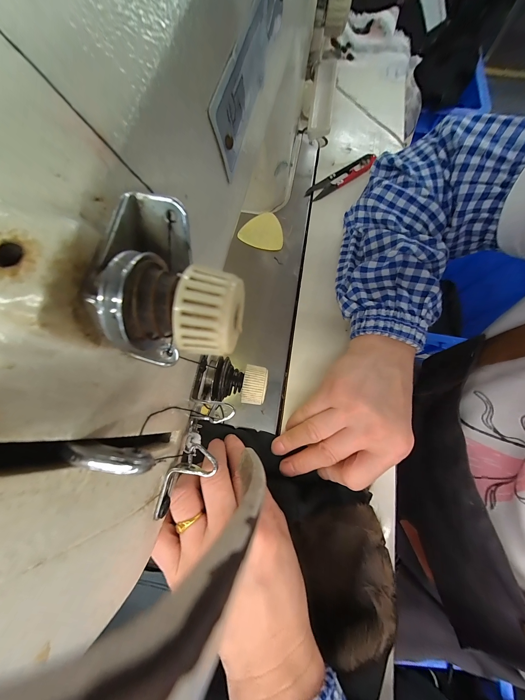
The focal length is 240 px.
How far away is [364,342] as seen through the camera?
0.693 feet

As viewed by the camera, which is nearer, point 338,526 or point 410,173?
point 338,526

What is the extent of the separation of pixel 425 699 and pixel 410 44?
1098 mm

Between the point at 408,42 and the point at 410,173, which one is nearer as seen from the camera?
the point at 410,173

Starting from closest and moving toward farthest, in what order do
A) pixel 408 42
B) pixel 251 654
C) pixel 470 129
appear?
pixel 251 654 < pixel 470 129 < pixel 408 42

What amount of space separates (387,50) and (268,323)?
53.7 centimetres

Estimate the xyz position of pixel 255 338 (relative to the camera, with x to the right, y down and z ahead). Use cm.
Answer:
(-0.8, -1.3, 27.7)

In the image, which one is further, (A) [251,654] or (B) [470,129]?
(B) [470,129]

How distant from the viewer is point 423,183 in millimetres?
222

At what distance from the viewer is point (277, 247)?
290 millimetres

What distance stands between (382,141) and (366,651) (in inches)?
20.70

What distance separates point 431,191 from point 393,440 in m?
0.22

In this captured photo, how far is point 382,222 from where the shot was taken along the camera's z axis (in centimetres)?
22.7

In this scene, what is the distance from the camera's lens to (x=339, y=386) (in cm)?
18.4

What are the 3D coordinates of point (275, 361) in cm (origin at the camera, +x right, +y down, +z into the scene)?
(1.4, 1.3, 26.7)

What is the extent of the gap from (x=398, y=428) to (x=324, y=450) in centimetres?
5.8

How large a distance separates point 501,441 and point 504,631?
0.427 ft

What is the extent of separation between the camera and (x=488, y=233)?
0.22 meters

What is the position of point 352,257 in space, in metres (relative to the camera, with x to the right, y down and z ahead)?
(0.092, -0.095, 0.247)

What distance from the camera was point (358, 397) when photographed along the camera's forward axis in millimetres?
178

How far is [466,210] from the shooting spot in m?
0.21

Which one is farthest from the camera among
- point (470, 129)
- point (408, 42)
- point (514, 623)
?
point (408, 42)

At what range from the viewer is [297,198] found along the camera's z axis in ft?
1.03
